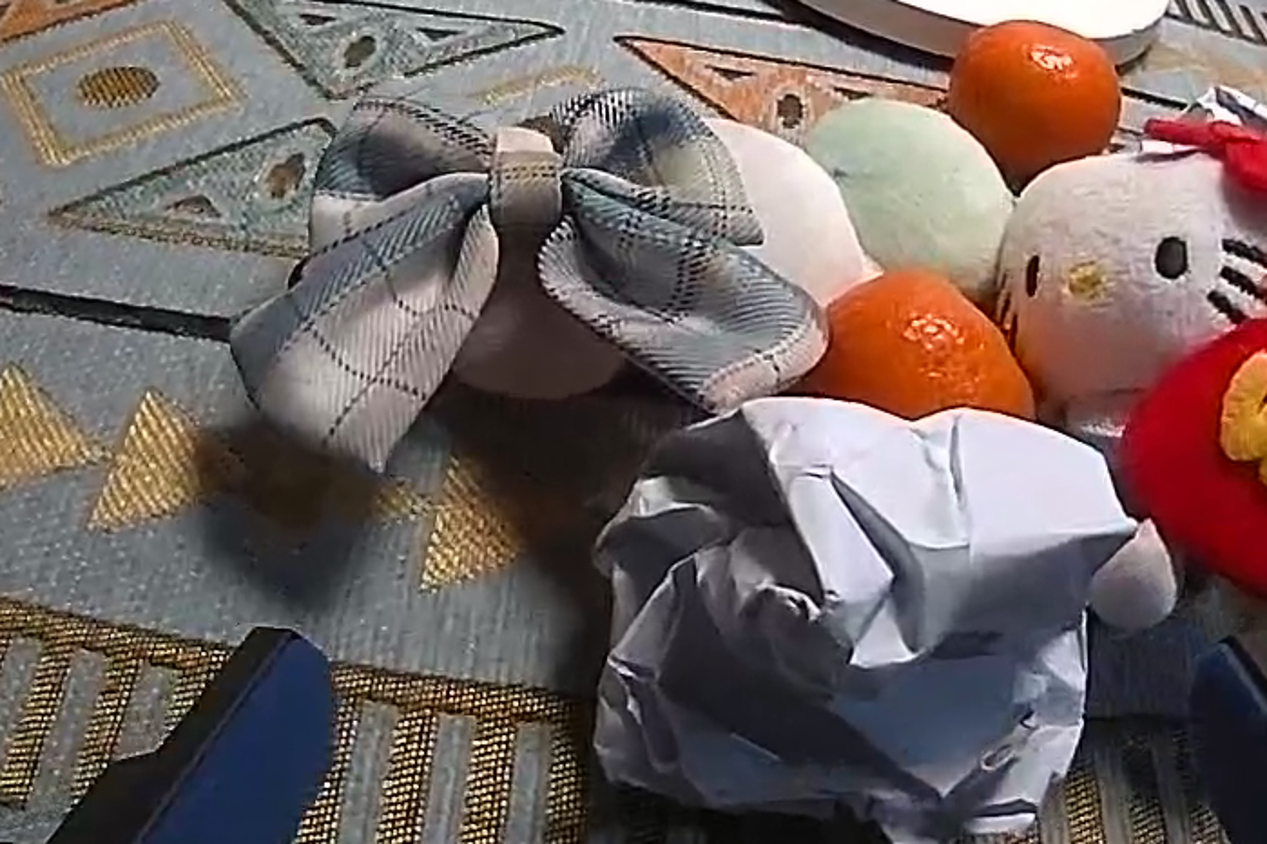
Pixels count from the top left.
**Mirror the photo across its vertical centre line. From the plaid bow, which way is the Hello Kitty plush now, right or left?**
left

**Viewing this photo the right way up, on which side of the crumpled paper ball does the Hello Kitty plush appear: left or right?**
right

**If the photo is flipped horizontally, on which side of the plaid bow would the crumpled paper ball appear: left or right?**
left

**If a sensor reports each object's distance from the lens in meters, which reading would be lower, the crumpled paper ball or the Hello Kitty plush?**
the crumpled paper ball

**Judging sizes from this photo as if everything were the same distance away, would you underestimate or overestimate the size of the crumpled paper ball relative to the plaid bow?**
overestimate

